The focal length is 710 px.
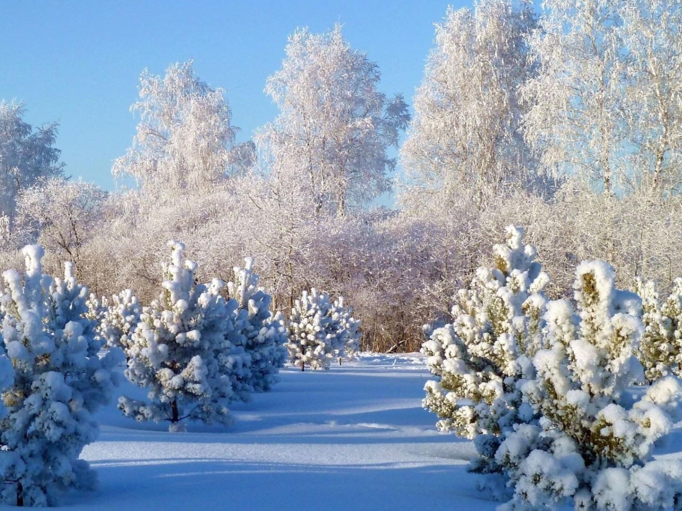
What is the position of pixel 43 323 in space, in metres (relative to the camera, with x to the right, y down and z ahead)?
(-2.33, 0.54, 5.52)

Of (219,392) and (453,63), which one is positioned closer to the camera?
(219,392)

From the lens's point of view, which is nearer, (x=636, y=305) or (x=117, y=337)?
(x=636, y=305)

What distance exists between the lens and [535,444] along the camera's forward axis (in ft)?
13.2

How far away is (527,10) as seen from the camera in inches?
996

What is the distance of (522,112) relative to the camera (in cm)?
2476

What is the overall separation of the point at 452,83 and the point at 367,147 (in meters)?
3.84

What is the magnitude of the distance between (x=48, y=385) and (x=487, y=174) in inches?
853

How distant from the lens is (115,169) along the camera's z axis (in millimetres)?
30699

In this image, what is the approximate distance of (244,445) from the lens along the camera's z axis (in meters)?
7.41

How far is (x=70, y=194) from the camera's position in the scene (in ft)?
101

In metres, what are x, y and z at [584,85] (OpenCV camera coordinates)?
(6.56, -4.59, 19.47)

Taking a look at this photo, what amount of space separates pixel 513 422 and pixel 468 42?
2134cm

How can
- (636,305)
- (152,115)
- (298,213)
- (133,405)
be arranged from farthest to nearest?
1. (152,115)
2. (298,213)
3. (133,405)
4. (636,305)

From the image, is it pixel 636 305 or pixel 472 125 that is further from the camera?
pixel 472 125

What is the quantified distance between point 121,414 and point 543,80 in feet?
51.2

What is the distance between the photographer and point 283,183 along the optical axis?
2403 centimetres

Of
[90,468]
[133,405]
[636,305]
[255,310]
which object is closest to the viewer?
[636,305]

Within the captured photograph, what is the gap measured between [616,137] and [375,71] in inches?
430

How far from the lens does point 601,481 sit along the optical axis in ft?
12.0

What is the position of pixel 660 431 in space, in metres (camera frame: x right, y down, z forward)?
(1.56, 0.86, 3.54)

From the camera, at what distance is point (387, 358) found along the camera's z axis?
65.5 ft

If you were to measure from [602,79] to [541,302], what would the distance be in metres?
16.3
